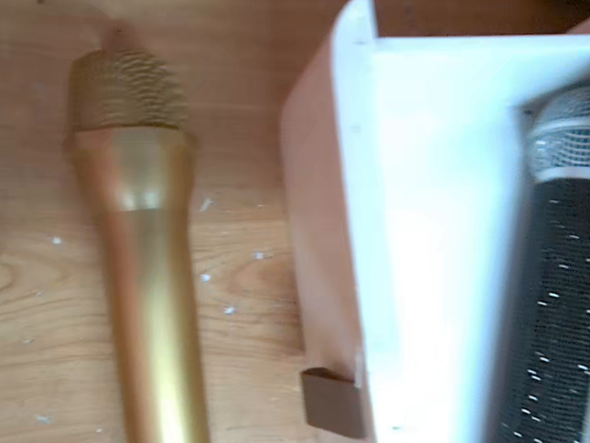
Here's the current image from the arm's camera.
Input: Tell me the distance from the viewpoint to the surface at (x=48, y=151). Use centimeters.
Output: Around 19.9 centimeters.
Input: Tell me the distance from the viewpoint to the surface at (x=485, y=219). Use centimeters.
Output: Around 25.1 centimeters.
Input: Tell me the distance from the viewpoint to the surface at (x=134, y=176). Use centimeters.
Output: Around 16.8 centimeters.
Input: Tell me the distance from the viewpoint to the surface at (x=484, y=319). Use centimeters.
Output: Around 24.5 centimeters.
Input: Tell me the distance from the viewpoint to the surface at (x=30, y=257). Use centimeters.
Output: Around 19.2 centimeters.
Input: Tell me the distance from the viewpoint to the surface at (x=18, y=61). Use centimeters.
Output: Around 20.0 centimeters.
